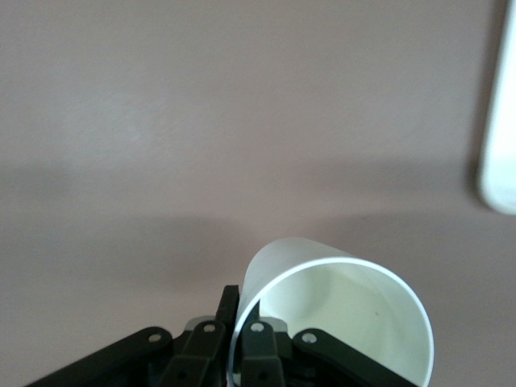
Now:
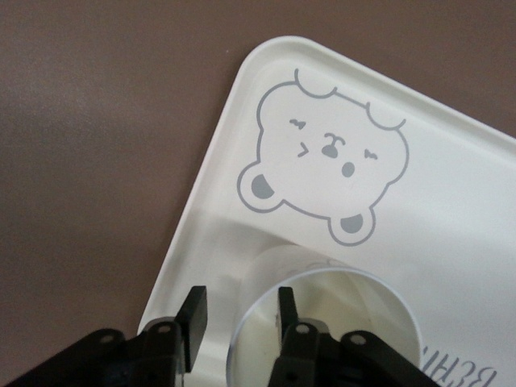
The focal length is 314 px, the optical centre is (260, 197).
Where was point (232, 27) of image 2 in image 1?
out of view
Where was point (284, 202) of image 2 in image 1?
out of view
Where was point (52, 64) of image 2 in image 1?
[381, 28]
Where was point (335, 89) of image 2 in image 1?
out of view
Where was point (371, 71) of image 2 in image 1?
out of view
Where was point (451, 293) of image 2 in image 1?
out of view
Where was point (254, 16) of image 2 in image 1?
out of view
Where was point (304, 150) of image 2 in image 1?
out of view
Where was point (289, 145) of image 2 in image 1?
out of view
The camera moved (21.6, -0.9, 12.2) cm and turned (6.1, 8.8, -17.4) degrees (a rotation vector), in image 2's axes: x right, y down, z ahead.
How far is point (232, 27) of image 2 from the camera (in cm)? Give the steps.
In image 1: out of view, so can't triangulate
Estimated depth ≈ 18.8 cm
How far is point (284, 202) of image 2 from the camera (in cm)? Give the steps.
In image 1: out of view, so can't triangulate
Estimated depth ≈ 19.6 cm
